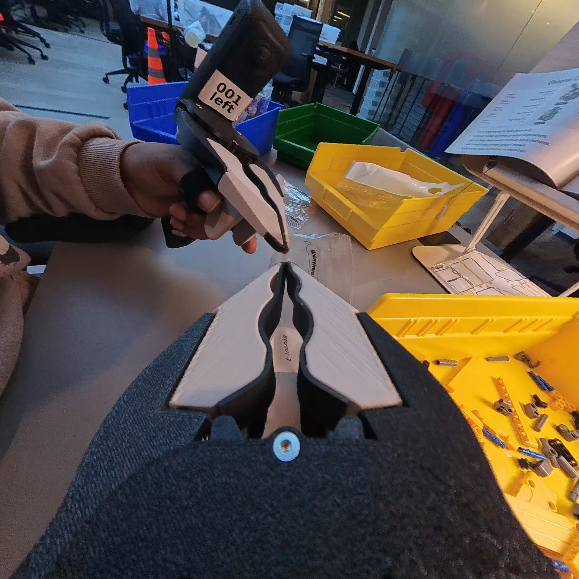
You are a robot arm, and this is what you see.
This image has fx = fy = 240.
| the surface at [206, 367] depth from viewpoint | 0.07 m |
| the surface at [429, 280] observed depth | 0.40 m |
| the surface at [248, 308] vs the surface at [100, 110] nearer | The surface at [248, 308] |
